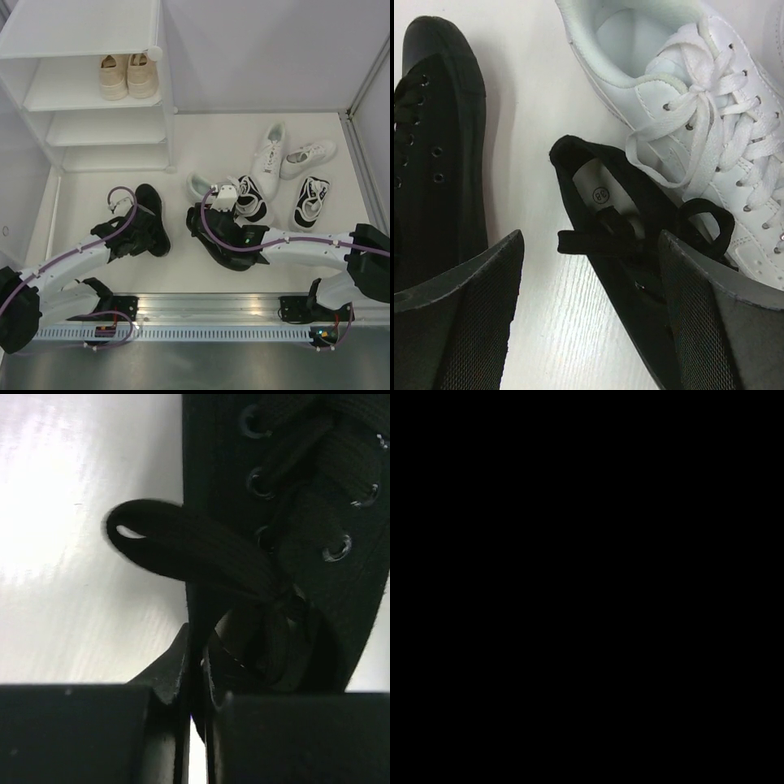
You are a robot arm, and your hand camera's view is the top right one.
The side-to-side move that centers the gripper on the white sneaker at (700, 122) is 5 cm to the right.
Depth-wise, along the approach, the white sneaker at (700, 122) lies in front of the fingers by 4 cm.
